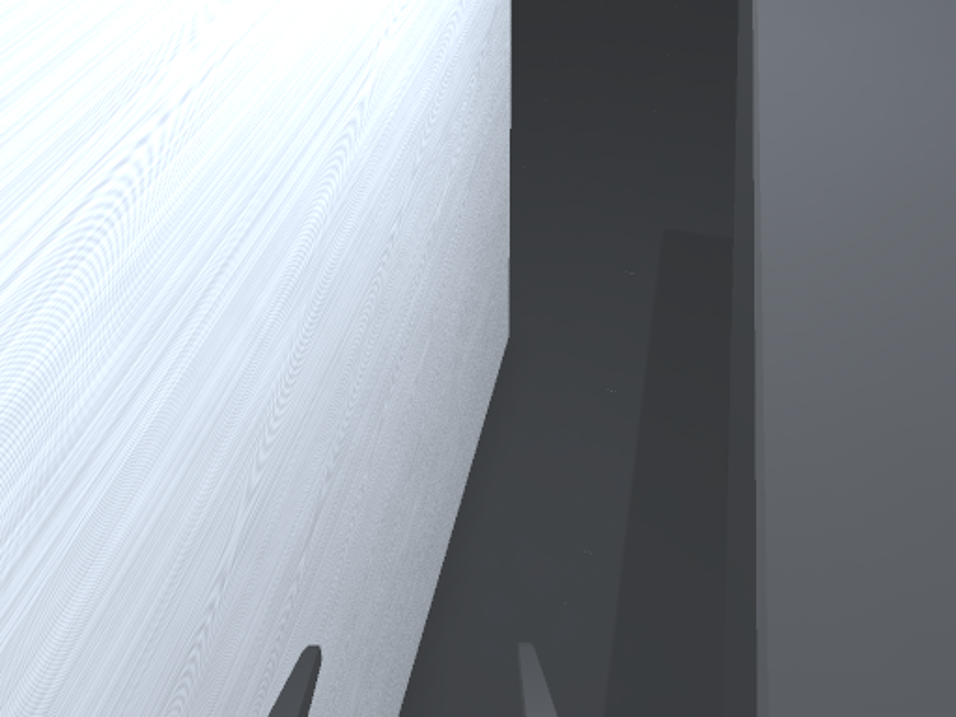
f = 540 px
How far is it, along the gripper's heading, from the fingertips to the surface at column 103, row 129? Don't use digits.

Ninety-two millimetres

Do you need to move left to be aligned with the surface at column 103, row 129? True or false?

True

What translation, sideways and vertical only, points the jaws at the surface at column 844, row 200? Don't use digits.

One hundred seventy-five millimetres right, sixty-five millimetres up

Which vertical adjustment, up or down in the camera picture, aims the jaws straight at the surface at column 103, row 129?

Up

Fingertips: closer than 780 millimetres to the surface at column 391, row 510? True or false?

True

gripper pushed 400 millimetres where it points... still short of the surface at column 844, row 200? True or false?

False

